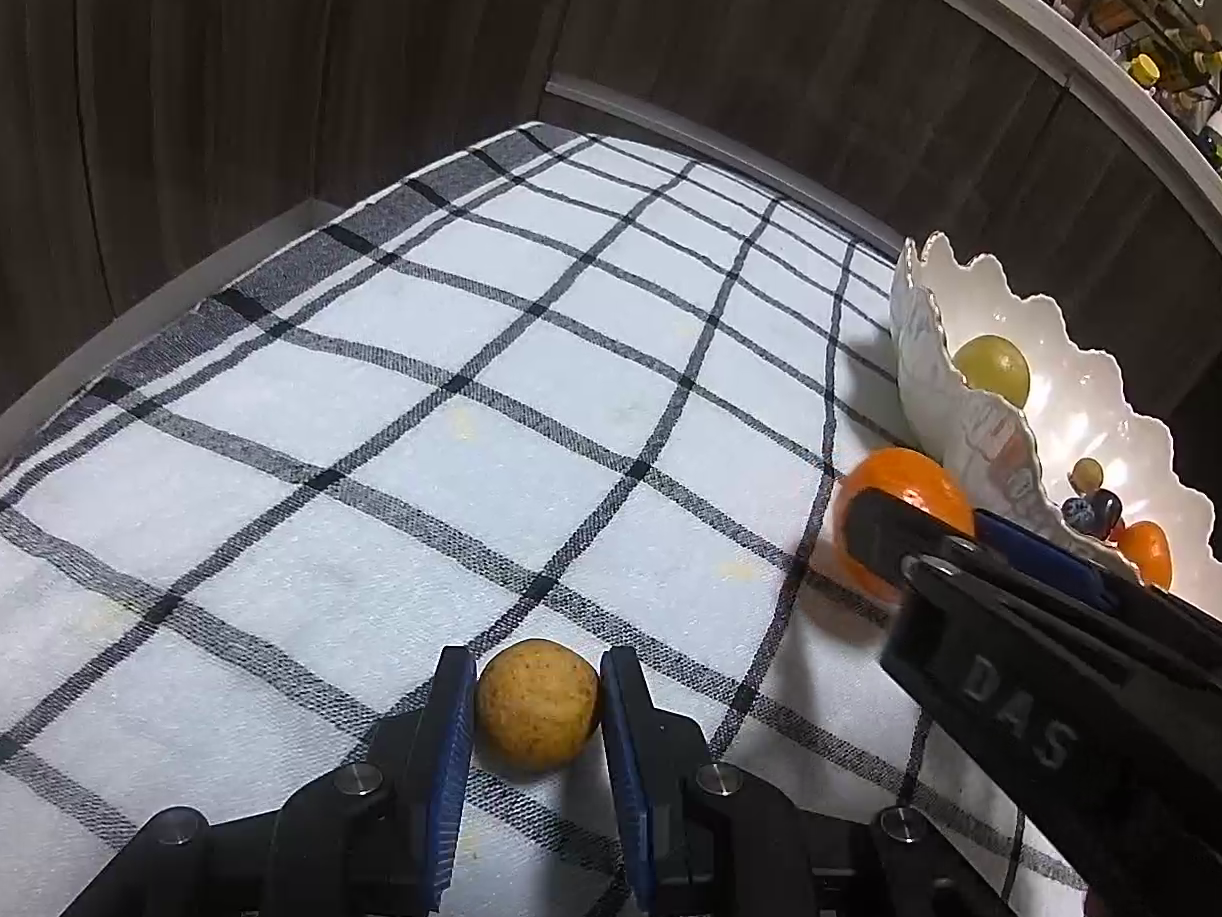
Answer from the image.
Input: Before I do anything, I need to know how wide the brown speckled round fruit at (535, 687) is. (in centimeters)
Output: 2 centimeters.
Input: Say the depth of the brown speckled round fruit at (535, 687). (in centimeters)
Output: 11 centimeters.
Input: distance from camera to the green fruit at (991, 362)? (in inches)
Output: 9 inches.
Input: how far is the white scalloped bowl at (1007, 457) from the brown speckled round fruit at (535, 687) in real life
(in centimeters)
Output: 17 centimeters.
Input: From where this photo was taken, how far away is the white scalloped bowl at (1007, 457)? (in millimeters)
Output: 155 millimeters.
